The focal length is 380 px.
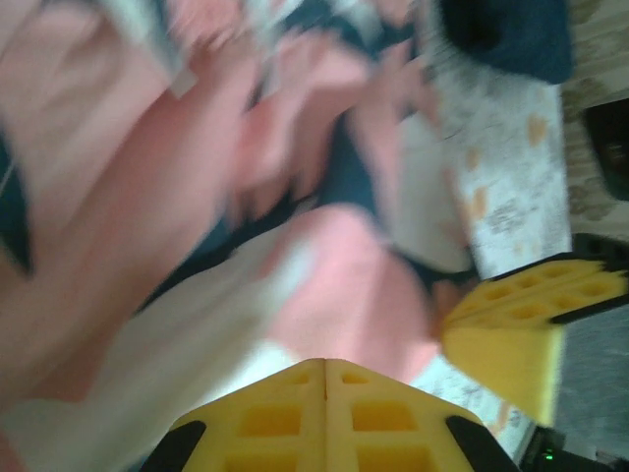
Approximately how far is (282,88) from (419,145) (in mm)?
115

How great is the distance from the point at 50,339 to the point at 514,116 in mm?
416

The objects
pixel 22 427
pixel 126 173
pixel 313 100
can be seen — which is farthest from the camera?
pixel 313 100

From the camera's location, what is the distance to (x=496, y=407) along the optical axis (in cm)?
34.2

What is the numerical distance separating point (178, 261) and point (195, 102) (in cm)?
5.6

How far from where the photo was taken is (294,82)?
0.559 feet

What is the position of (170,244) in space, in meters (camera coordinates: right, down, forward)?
(-0.049, 0.003, 0.128)

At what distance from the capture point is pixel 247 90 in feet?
0.499

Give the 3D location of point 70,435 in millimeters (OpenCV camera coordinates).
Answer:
(-67, 54, 103)

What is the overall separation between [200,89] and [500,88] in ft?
1.039

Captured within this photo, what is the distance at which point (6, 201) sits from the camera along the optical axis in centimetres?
9.8

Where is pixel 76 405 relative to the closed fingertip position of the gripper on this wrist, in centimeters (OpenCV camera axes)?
(-6.9, 1.2, 1.1)

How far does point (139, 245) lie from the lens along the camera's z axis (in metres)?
0.121

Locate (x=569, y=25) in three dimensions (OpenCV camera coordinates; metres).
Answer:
(0.270, -0.227, 0.406)

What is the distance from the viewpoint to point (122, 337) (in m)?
0.115

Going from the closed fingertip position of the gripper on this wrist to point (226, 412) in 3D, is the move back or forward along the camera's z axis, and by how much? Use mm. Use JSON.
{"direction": "back", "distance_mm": 27}

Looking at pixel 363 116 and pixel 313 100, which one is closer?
pixel 313 100

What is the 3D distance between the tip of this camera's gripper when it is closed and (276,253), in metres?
0.065

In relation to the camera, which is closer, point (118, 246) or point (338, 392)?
point (338, 392)

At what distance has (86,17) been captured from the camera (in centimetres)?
11.2

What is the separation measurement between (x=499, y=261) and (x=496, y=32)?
191mm

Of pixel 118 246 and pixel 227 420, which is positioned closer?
pixel 227 420

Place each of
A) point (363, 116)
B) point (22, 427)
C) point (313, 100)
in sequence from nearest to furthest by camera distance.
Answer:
point (22, 427) → point (313, 100) → point (363, 116)

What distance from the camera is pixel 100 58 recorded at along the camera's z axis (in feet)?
0.375

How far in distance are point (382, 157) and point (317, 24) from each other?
7.5 cm

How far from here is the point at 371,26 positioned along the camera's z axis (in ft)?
0.693

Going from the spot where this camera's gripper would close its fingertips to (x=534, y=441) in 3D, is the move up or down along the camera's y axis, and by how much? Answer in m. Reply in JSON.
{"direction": "down", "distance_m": 0.187}
